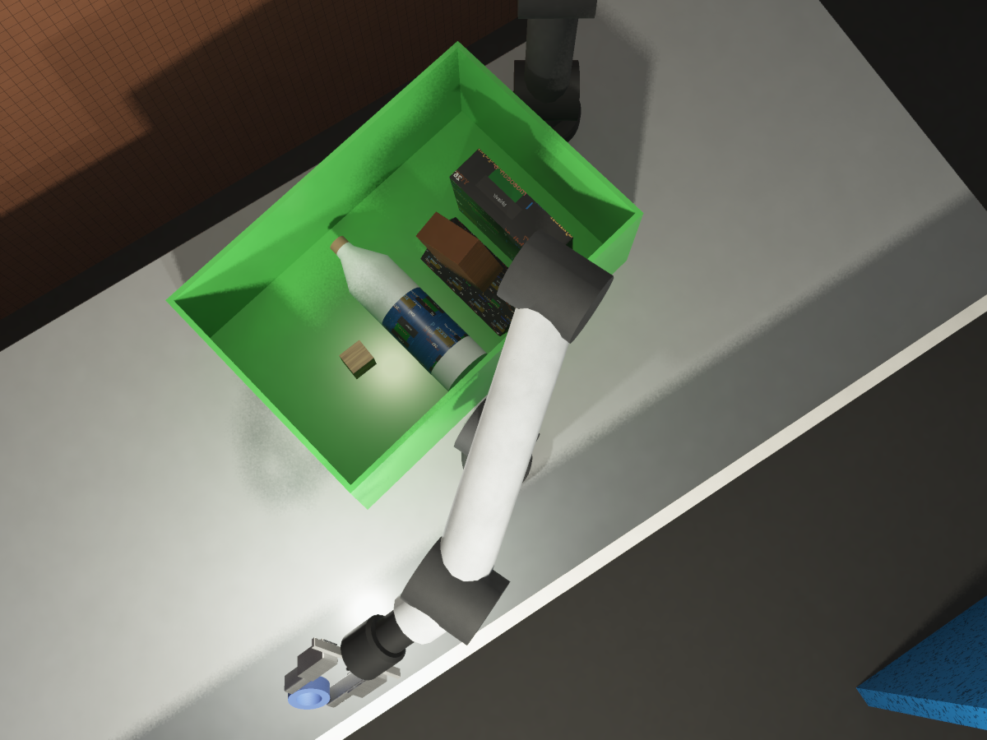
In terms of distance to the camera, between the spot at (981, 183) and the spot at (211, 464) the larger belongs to the spot at (981, 183).
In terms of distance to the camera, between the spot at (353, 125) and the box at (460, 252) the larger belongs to the spot at (353, 125).
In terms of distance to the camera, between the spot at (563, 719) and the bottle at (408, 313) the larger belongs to the spot at (563, 719).
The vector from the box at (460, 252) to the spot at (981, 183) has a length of 5.0 feet.
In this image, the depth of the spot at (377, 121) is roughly 5.6 feet.
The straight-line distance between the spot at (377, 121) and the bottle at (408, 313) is 1.0 feet.
